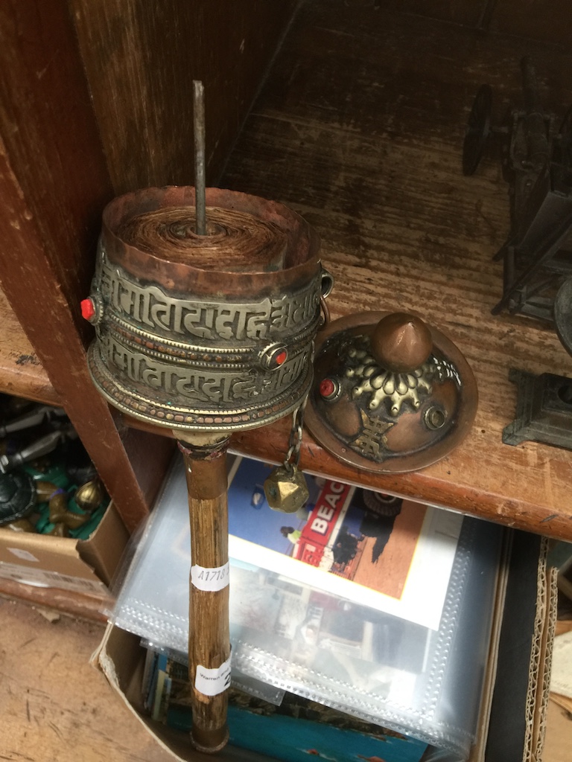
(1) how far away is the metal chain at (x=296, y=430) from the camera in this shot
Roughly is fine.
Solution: Depth: 312 mm.
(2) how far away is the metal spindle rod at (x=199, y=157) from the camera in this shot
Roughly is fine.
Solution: Depth: 237 mm.
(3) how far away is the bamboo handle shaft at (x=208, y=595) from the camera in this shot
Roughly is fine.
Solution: Depth: 343 mm.
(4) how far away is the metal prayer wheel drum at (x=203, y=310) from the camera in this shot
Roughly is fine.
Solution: Depth: 235 mm.
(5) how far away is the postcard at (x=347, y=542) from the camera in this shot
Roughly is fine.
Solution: Depth: 432 mm.
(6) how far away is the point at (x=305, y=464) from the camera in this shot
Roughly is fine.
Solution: Depth: 327 mm.
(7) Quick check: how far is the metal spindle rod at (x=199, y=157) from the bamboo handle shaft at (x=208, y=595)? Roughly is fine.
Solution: The distance is about 202 mm.
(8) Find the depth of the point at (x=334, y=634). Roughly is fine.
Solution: 420 mm from the camera.
